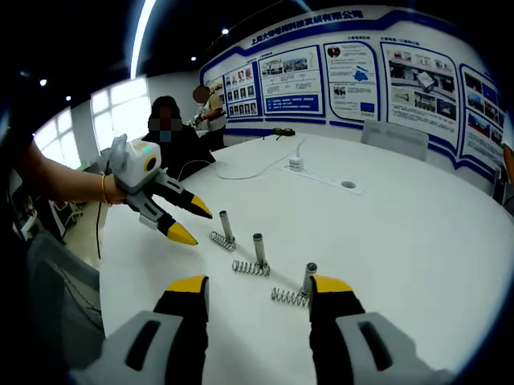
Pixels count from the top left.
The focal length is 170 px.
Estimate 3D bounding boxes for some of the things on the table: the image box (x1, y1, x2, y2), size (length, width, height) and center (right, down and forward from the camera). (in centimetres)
- metal cylindrical pin: [253, 233, 267, 268]; [1.2, 1.1, 5.7]; [0.5, 7.9, 20.9] cm

